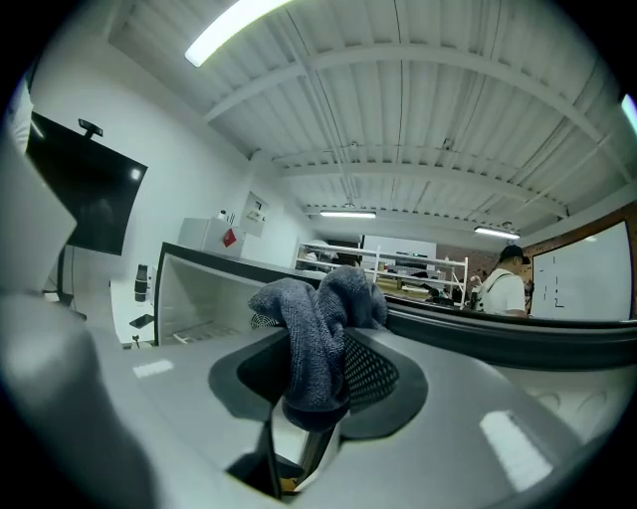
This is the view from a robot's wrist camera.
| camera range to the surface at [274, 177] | 8.2 feet. |
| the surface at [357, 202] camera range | 10.8 feet. |
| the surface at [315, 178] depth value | 8.8 feet. |
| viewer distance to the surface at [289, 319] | 0.3 feet. |
